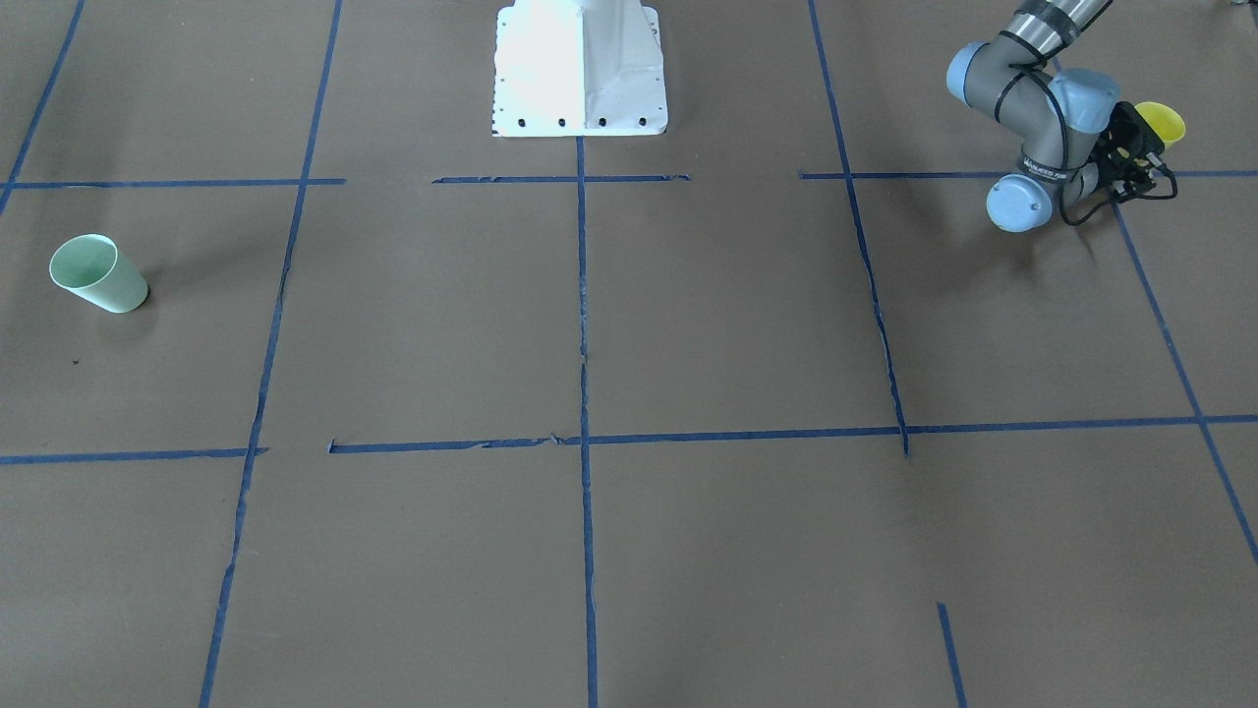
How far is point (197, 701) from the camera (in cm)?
70.3
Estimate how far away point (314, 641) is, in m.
0.730
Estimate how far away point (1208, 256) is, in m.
0.995
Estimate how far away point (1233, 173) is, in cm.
106.7
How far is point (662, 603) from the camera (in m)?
0.760
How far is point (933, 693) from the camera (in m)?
0.727
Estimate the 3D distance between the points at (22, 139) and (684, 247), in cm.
96.3
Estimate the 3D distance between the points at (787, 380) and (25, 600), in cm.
90.2
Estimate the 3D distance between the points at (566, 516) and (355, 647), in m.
0.262
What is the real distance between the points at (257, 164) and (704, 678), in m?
0.914
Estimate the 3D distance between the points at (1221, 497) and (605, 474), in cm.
76.6
